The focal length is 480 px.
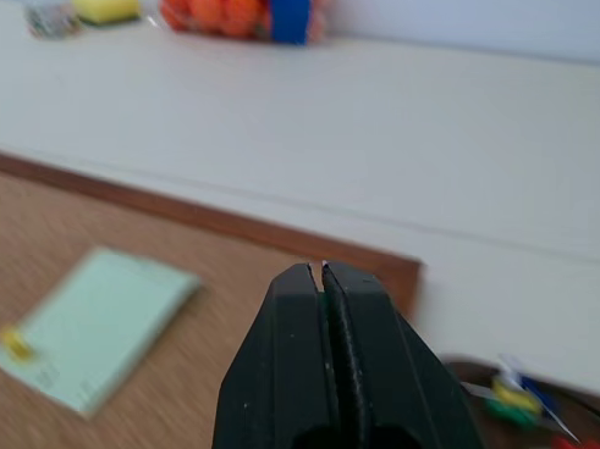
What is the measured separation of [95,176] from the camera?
0.898 feet

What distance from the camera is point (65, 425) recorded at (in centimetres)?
14.9

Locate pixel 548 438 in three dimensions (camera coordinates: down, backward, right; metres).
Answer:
(0.073, -0.165, 0.084)

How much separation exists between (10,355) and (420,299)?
0.173 metres

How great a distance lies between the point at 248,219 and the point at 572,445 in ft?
0.539

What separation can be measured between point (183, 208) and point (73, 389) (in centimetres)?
11.6

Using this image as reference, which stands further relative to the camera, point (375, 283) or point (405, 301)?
point (405, 301)

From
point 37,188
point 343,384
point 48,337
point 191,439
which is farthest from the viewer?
point 37,188

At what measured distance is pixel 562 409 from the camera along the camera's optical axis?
17.5 cm

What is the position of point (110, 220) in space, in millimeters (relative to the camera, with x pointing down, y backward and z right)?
(-2, -244, -99)

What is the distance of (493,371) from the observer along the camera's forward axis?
186 mm

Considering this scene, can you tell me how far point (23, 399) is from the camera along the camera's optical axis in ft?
0.510

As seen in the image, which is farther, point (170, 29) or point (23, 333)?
point (170, 29)

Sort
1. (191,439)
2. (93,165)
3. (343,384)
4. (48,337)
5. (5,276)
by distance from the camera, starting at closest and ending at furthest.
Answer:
(343,384), (191,439), (48,337), (5,276), (93,165)

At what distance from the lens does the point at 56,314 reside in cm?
18.7

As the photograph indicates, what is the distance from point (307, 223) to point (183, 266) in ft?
0.267

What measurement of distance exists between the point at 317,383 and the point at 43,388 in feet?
0.457

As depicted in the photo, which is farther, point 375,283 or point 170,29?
point 170,29

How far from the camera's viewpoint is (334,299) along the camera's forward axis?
0.263 feet

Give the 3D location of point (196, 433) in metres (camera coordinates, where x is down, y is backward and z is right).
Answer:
(0.068, -0.151, -0.034)

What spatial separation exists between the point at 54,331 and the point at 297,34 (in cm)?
44.1

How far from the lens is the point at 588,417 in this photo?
173mm

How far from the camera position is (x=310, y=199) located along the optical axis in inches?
11.55
